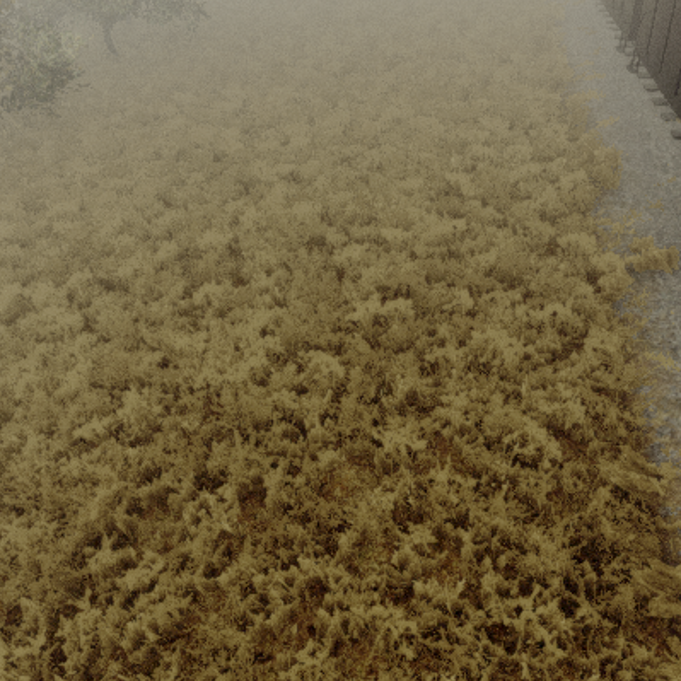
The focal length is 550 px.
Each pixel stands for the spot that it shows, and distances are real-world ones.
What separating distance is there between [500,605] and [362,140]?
11.4 metres

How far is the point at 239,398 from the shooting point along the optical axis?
811 centimetres

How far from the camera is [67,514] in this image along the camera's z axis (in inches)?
271

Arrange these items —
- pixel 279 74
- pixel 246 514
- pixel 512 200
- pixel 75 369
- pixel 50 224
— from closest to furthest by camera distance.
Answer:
pixel 246 514
pixel 75 369
pixel 512 200
pixel 50 224
pixel 279 74

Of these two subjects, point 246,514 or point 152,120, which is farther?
point 152,120

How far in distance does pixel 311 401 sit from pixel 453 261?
3.59 m

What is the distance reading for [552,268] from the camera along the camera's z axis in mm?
9494

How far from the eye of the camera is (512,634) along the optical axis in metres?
5.50

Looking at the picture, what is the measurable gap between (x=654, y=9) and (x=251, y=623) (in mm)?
13550

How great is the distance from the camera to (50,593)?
241 inches

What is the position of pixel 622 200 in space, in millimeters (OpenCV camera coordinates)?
(5470, -2754, 10242)

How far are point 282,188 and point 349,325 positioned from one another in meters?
4.76

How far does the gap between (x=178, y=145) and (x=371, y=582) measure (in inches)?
505

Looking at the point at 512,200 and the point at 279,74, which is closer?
the point at 512,200

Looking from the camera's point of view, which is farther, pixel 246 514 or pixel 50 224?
pixel 50 224

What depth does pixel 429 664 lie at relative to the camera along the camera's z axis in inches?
224

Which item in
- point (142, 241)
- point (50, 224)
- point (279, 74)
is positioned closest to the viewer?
point (142, 241)

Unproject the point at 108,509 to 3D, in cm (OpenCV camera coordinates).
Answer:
(-273, 192, 682)

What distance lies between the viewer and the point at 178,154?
1533 cm

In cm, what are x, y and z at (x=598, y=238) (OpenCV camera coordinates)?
(477, -194, 986)

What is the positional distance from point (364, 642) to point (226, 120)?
14.7 meters

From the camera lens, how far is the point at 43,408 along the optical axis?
26.4 feet

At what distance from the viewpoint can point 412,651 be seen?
5.57 metres
